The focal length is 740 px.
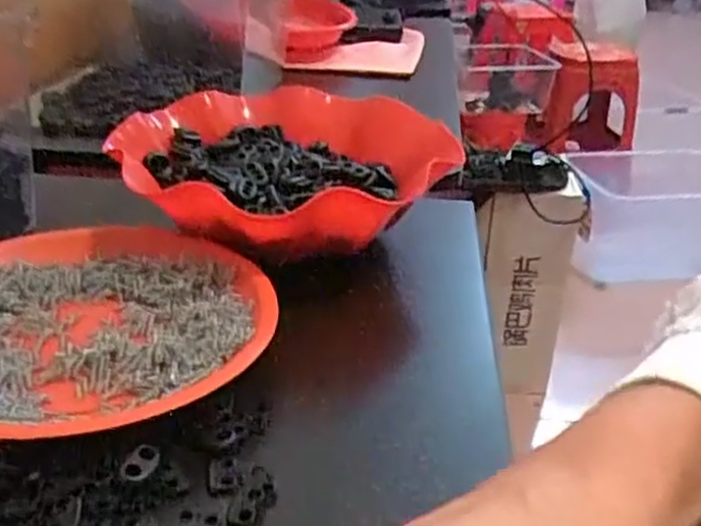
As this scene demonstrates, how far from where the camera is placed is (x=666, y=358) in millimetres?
259

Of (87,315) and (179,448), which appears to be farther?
(87,315)

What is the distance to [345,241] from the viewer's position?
0.443 metres

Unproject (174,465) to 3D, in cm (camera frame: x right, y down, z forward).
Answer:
(-7.3, 8.3, 30.3)

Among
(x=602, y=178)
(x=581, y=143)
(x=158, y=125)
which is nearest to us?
(x=158, y=125)

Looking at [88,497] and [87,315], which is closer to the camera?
[88,497]

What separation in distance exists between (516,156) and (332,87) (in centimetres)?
57.4

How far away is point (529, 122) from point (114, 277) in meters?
2.241

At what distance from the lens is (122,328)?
1.308ft

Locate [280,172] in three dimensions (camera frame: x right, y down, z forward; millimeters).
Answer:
(-45, -58, 476)

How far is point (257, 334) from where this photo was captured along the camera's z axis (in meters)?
0.350

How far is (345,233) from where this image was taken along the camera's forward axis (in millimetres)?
434

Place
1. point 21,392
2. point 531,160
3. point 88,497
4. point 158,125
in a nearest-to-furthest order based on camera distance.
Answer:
1. point 88,497
2. point 21,392
3. point 158,125
4. point 531,160

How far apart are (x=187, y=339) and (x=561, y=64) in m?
2.248

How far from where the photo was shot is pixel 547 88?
2.405m

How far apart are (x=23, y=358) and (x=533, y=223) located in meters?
1.207

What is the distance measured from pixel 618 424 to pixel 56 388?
9.94 inches

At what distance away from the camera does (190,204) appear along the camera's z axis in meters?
0.418

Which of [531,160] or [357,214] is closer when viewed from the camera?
[357,214]

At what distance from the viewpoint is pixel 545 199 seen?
4.695 feet

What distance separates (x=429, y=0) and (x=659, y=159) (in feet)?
3.522

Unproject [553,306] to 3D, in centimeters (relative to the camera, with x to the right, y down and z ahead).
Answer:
(42.0, 9.0, 154.3)

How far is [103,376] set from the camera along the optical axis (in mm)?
353
